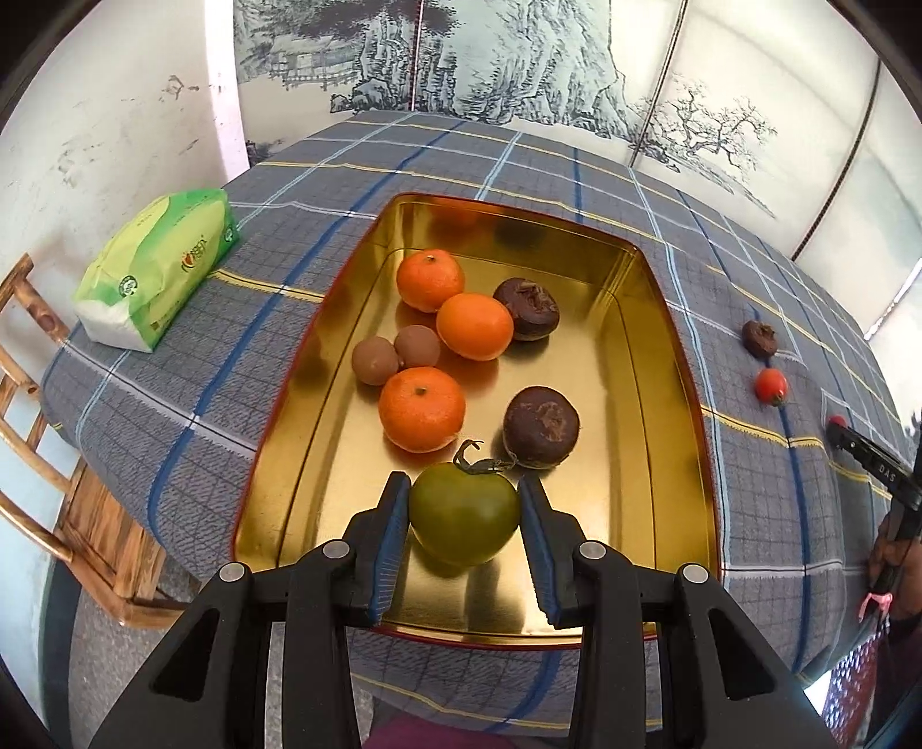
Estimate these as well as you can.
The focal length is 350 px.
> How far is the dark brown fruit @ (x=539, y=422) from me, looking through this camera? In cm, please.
15.5
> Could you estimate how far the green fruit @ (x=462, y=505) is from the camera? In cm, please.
10.6
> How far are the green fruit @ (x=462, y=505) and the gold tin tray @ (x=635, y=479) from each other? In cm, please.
11.5
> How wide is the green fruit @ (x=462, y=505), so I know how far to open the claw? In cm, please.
3.7
